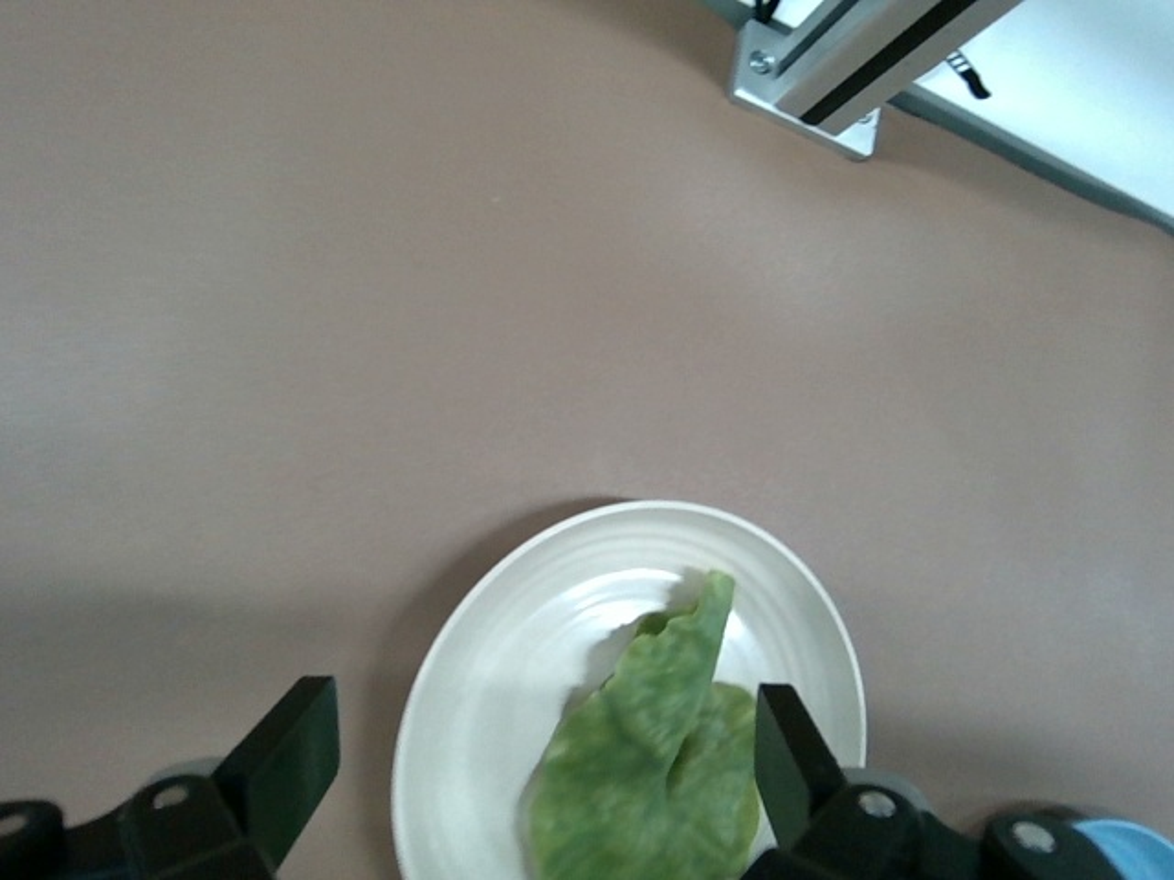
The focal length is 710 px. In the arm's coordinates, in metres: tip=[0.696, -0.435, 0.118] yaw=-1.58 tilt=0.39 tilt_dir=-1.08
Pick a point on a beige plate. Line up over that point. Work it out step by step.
Beige plate: at (498, 697)
Where the gripper would land: (470, 643)
Gap right in the picture: about 0.012 m
Gap up in the picture: about -0.023 m
Picture right, in the arm's axes = (cos(yaw), sin(yaw)) = (cos(-1.58), sin(-1.58)) = (-0.009, -1.000)
Picture up, in the arm's axes = (-sin(yaw), cos(yaw)) = (1.000, -0.009)
Move = gap right * picture right + gap up * picture up = 0.012 * (-0.009, -1.000) + (-0.023) * (1.000, -0.009) = (-0.023, -0.012) m
Goal = tip + move = (0.696, -0.435) + (-0.023, -0.012) = (0.673, -0.447) m
Length of the move = sqrt((-0.023)^2 + (-0.012)^2) = 0.026 m
Lined up before moving (within 0.02 m)? 0.026 >= 0.02, so no
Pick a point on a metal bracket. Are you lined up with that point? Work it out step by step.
Metal bracket: at (808, 83)
Where the gripper would land: (470, 643)
Gap right in the picture: about 0.148 m
Gap up in the picture: about 0.236 m
Picture right, in the arm's axes = (cos(yaw), sin(yaw)) = (cos(-1.58), sin(-1.58)) = (-0.009, -1.000)
Picture up, in the arm's axes = (-sin(yaw), cos(yaw)) = (1.000, -0.009)
Move = gap right * picture right + gap up * picture up = 0.148 * (-0.009, -1.000) + 0.236 * (1.000, -0.009) = (0.235, -0.150) m
Goal = tip + move = (0.696, -0.435) + (0.235, -0.150) = (0.931, -0.585) m
Length of the move = sqrt(0.235^2 + (-0.150)^2) = 0.279 m
Lined up (within 0.02 m)? 0.279 >= 0.02, so no
